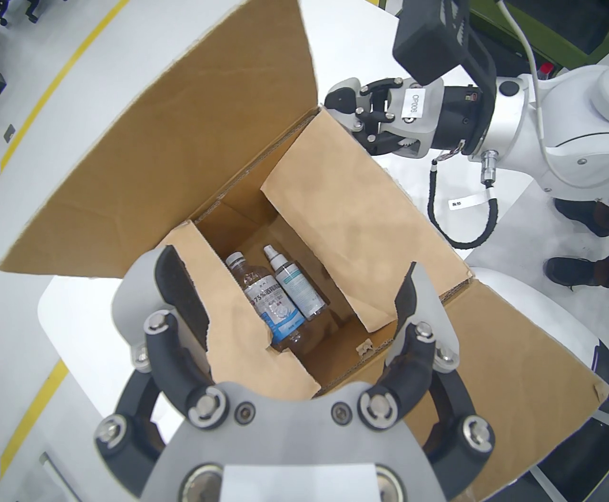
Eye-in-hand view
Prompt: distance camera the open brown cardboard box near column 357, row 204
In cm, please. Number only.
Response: 24.5

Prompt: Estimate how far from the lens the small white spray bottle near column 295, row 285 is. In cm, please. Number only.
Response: 36.2

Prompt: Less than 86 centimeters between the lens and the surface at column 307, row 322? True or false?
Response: true

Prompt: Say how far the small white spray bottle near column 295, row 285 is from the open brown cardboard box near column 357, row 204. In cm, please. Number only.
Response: 17.0

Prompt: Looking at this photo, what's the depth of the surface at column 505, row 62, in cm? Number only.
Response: 77.2

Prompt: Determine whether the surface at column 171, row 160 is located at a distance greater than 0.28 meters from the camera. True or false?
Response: false

